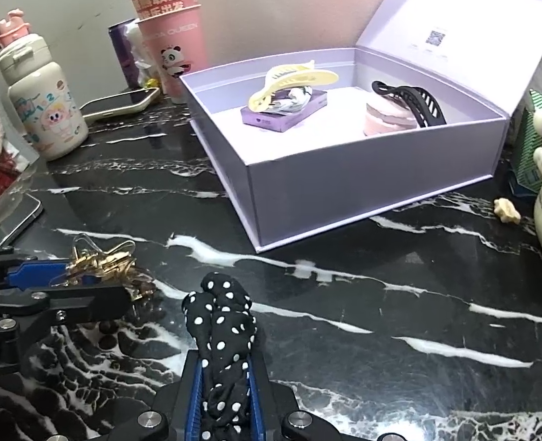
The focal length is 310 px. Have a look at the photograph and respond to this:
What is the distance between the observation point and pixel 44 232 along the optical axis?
0.221 meters

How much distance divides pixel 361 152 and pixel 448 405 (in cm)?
13.1

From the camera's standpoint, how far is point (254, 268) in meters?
0.170

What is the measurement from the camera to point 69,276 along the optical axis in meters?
0.141

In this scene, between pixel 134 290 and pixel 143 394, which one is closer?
pixel 143 394

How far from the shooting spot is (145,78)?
464mm

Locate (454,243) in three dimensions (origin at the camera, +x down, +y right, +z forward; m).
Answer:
(0.009, 0.118, 0.172)

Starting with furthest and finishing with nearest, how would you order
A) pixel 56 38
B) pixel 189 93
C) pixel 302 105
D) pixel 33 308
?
pixel 56 38, pixel 302 105, pixel 189 93, pixel 33 308

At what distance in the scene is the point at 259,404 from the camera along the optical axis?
78 mm

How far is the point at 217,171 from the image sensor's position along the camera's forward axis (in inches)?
9.65

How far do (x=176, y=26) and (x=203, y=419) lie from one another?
1.290ft

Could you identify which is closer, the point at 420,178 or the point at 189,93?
the point at 420,178

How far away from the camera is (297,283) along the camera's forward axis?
0.160 m

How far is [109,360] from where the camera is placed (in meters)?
0.131

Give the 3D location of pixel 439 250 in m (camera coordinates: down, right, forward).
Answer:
(0.013, 0.104, 0.169)

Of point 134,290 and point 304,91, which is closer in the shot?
point 134,290

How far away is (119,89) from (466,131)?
2.702 ft

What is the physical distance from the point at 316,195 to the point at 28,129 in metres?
0.372

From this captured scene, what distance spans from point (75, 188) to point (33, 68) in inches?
7.16

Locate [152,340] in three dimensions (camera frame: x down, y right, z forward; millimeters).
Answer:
(60, -60, 139)

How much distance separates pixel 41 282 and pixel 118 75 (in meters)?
0.760

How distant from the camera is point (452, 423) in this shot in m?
0.096

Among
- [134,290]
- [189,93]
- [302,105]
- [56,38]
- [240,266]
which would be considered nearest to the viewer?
[134,290]
